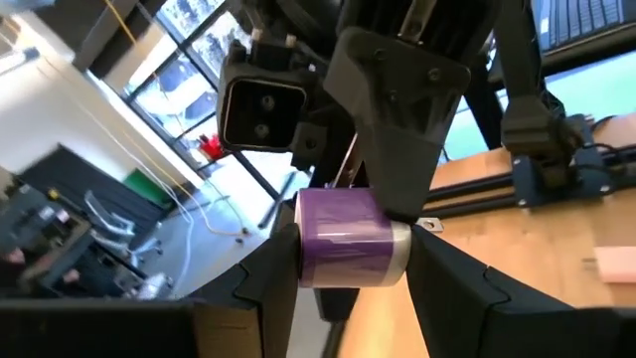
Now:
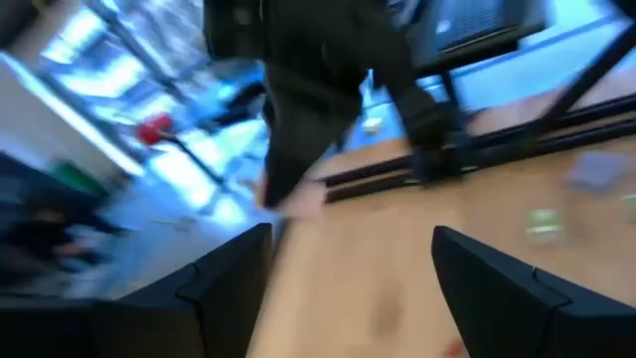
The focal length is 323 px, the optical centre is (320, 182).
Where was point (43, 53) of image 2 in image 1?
[131, 79]
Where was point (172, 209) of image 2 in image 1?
[231, 221]
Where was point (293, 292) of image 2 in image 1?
[374, 326]
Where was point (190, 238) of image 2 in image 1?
[247, 250]
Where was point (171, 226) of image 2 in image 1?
[229, 238]
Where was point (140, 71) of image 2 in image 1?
[208, 90]
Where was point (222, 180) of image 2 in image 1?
[279, 194]
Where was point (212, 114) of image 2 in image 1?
hidden
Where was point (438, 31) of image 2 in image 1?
[541, 31]
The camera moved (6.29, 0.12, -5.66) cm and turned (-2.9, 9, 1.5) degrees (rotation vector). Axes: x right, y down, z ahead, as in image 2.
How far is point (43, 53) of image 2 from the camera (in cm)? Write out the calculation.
In image 1: (131, 79)
Lens distortion: small
With the camera's turn undone = (131, 79) rotated by (2.9, -9, -1.5) degrees = (47, 54)
Parallax in x = 47 - 43 = 4 px, too small to triangulate
Depth by eye ≈ 365.3 cm
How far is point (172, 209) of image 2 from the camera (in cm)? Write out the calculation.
In image 1: (231, 221)
Lens distortion: small
With the camera's turn undone = (231, 221) rotated by (2.9, -9, -1.5) degrees = (175, 209)
Parallax in x = 175 - 172 = 3 px, too small to triangulate
Depth by eye ≈ 337.3 cm
